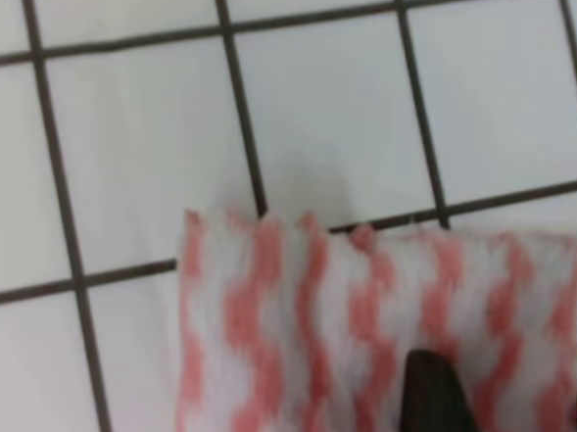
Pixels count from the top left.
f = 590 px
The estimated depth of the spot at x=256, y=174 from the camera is 0.137 m.
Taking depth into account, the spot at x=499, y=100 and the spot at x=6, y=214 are 0.114 m apart.
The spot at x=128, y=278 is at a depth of 0.132 m.
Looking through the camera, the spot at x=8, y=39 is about 0.129 m away.
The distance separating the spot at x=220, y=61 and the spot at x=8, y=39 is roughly 0.045 m.
